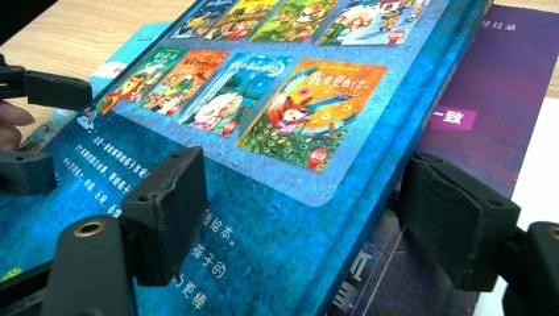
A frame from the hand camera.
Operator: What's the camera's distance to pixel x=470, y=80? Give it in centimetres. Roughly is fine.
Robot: Somewhere near 12cm.
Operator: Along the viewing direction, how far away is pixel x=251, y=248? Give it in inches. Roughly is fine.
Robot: Estimated at 3in.
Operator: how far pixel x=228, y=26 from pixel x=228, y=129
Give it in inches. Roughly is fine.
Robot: Best guess: 4in.
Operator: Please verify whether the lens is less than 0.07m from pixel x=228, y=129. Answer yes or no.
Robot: no
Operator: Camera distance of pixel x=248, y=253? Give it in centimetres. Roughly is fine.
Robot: 8cm, roughly.
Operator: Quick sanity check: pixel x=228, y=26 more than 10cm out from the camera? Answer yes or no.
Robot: yes
